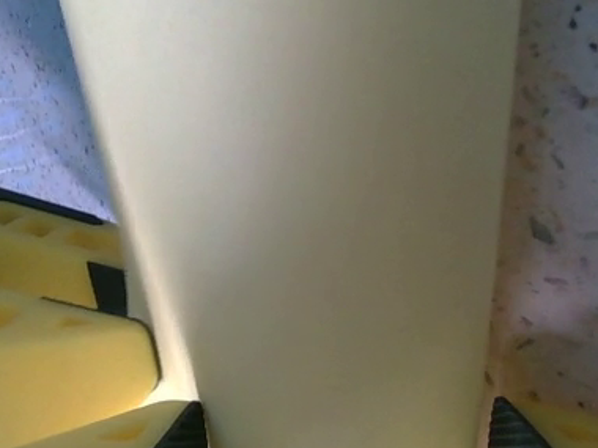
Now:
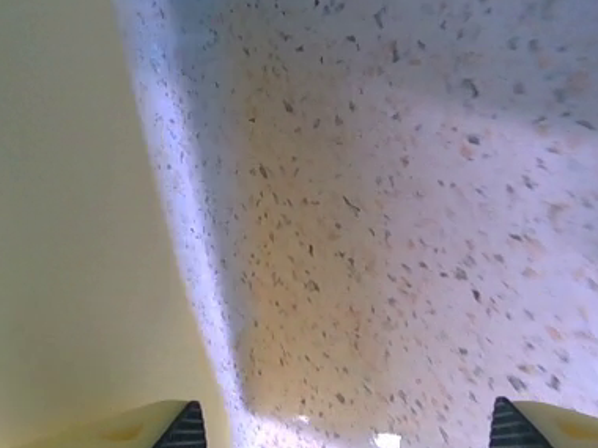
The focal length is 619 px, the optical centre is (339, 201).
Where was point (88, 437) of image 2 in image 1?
on the gripper
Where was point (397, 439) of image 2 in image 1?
out of view
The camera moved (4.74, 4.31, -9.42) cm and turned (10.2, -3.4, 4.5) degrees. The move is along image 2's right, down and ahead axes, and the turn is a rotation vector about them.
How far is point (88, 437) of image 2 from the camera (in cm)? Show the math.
Match in image 1: it moves with the camera, so can't triangulate
Depth by eye ≈ 7.6 cm
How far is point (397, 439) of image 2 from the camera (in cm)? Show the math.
Match in image 1: out of view, so can't triangulate
Depth by eye ≈ 17.5 cm
